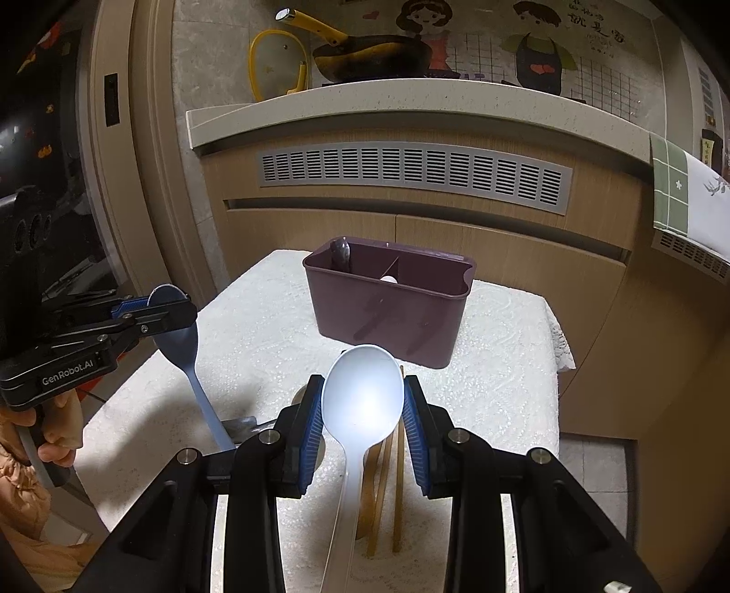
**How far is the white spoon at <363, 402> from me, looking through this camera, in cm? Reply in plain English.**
I'd estimate 10.8 centimeters.

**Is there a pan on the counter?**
Yes, there is.

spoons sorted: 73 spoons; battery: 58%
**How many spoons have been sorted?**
73 spoons

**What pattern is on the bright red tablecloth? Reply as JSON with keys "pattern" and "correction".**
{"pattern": "textured, lace-like", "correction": "The tablecloth is white, not red."}

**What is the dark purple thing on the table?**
It is an open bin with a divider inside.

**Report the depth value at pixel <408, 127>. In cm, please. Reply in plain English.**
I'd estimate 37.2 centimeters.

